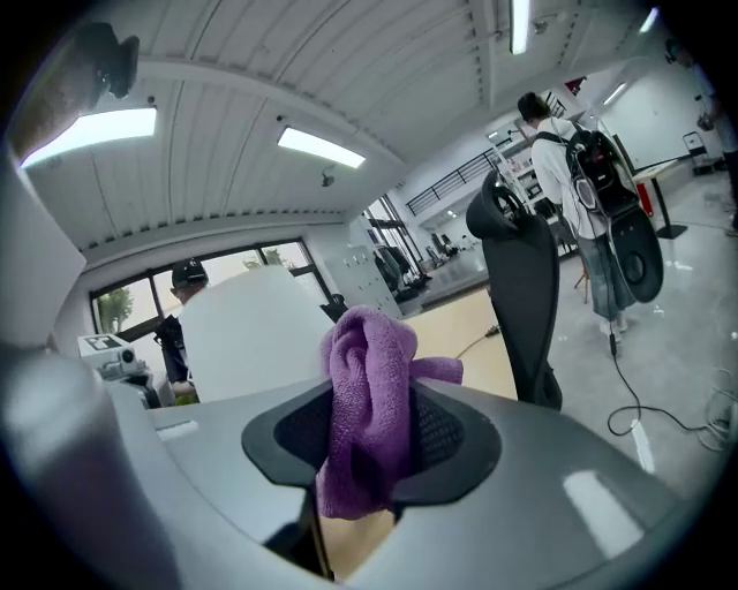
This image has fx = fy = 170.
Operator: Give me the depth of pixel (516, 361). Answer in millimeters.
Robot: 337 millimeters
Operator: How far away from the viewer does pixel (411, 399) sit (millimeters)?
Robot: 84 millimeters
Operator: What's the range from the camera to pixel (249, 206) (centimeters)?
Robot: 210.0 centimeters
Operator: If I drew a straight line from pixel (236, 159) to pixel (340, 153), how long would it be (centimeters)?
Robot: 114.4 centimeters
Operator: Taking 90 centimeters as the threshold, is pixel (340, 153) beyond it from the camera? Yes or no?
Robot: Yes
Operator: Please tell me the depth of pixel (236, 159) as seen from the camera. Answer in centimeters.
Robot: 130.0 centimeters
